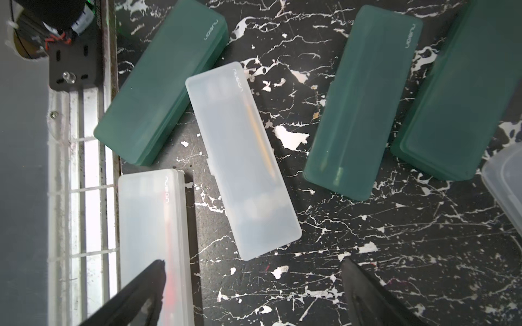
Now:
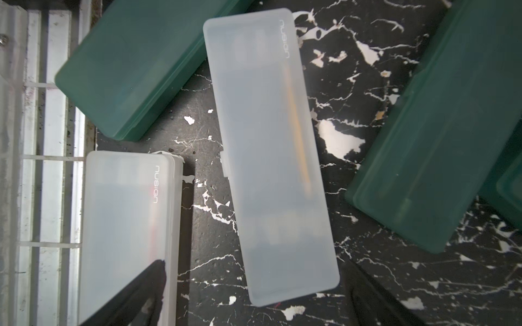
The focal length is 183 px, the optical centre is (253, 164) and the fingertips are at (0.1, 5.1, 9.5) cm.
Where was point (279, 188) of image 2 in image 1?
[251, 178]
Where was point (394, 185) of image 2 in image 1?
[328, 159]
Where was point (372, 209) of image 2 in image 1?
[317, 180]
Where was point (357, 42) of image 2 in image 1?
[291, 71]
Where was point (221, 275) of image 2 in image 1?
[222, 253]
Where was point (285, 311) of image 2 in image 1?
[273, 272]
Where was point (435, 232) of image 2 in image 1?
[361, 186]
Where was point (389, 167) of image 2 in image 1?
[322, 148]
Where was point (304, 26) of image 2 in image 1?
[253, 67]
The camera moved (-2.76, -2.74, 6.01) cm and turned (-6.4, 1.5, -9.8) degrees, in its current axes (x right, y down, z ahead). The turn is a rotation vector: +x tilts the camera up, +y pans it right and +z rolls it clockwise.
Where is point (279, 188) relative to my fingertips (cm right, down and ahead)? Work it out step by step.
In image 1: (251, 178)
Lens distortion: small
Without the rotation = (251, 178) rotated by (6.4, -1.5, 9.8) degrees = (246, 157)
Disparity in x = 246 - 279 = -33 px
Pixels from centre = 246 - 253 = -7 px
Depth = (focal length · move right - pixels from centre · move ahead) / disparity = (183 · (-2.76) - (-7) · 6.01) / (-33) = (-505.08 - (-42.07)) / (-33) = -463.01 / (-33) = 14.0 cm
Right of the camera = (x - centre x) · depth / focal length = (279 - 253) · 14.0 / 183 = 2.0 cm
Down from the camera = (y - centre y) · depth / focal length = (188 - 164) · 14.0 / 183 = 1.8 cm
From the fingertips = (right, down, depth) - fingertips = (2.0, 1.8, 14.0) - (0.1, 5.1, 9.5) = (1.9, -3.3, 4.5) cm
Between the fingers? no
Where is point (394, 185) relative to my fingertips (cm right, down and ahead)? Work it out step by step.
In image 1: (328, 159)
Lens distortion: small
Without the rotation = (328, 159) rotated by (6.4, -1.5, 9.8) degrees = (324, 151)
Disparity in x = 324 - 394 = -70 px
Pixels from centre = 324 - 253 = 71 px
Depth = (focal length · move right - pixels from centre · move ahead) / disparity = (183 · (-2.76) - 71 · 6.01) / (-70) = (-505.08 - 426.71) / (-70) = -931.79 / (-70) = 13.3 cm
Right of the camera = (x - centre x) · depth / focal length = (394 - 253) · 13.3 / 183 = 10.2 cm
Down from the camera = (y - centre y) · depth / focal length = (185 - 164) · 13.3 / 183 = 1.5 cm
From the fingertips = (right, down, depth) - fingertips = (10.2, 1.5, 13.3) - (0.1, 5.1, 9.5) = (10.1, -3.6, 3.8) cm
Between the fingers? no
